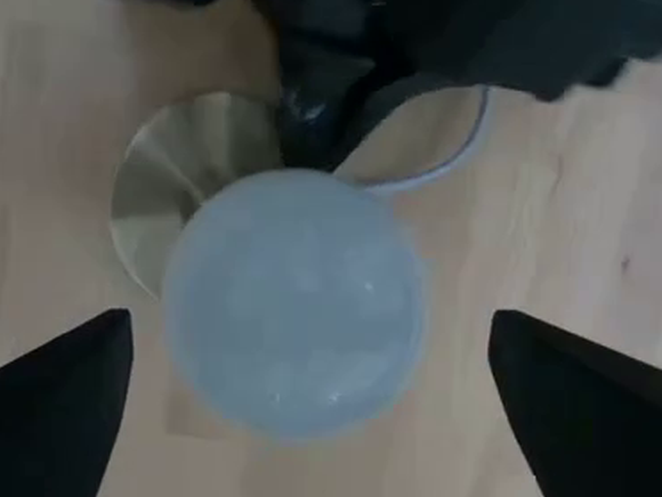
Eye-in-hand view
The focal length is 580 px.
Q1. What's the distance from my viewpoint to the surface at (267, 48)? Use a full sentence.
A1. The distance from the camera to the surface at (267, 48) is 240 mm.

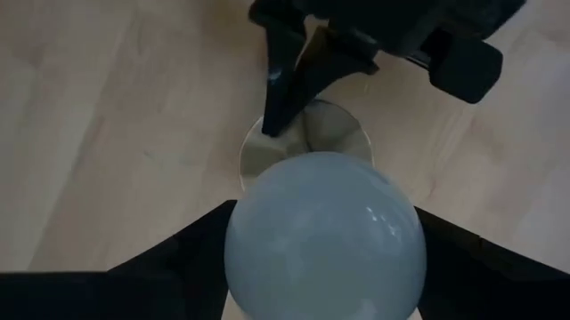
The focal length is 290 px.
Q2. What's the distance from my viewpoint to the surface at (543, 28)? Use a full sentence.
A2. The distance from the camera to the surface at (543, 28) is 222 mm.

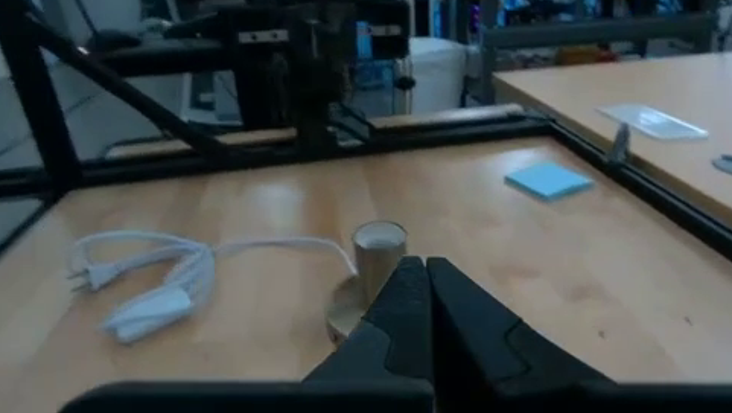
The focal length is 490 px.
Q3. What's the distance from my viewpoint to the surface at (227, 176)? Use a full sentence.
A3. The distance from the camera to the surface at (227, 176) is 709 mm.

